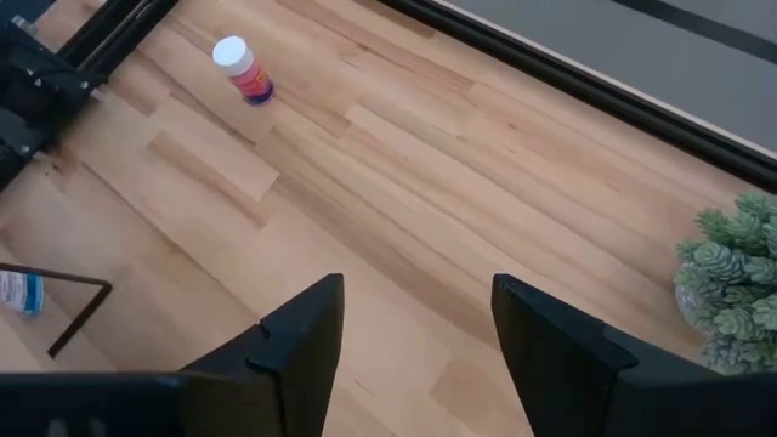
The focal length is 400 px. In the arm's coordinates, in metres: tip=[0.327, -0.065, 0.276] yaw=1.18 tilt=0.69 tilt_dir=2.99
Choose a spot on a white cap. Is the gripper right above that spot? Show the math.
White cap: at (244, 68)
Going straight down, the gripper lands at: (455, 330)
Offset right in the image ≈ -0.208 m
Offset up in the image ≈ 0.272 m
Image right, in the arm's axes = (cos(yaw), sin(yaw)) = (cos(1.18), sin(1.18)) = (0.381, 0.925)
Image up, in the arm's axes = (-sin(yaw), cos(yaw)) = (-0.925, 0.381)
Move = offset right * image right + offset up * image up = -0.208 * (0.381, 0.925) + 0.272 * (-0.925, 0.381) = (-0.331, -0.089) m
New position = tip + move = (0.327, -0.065) + (-0.331, -0.089) = (-0.004, -0.154) m
Length of the move = sqrt((-0.331)^2 + (-0.089)^2) = 0.343 m
Lined up (within 0.02 m)? 0.343 >= 0.02, so no
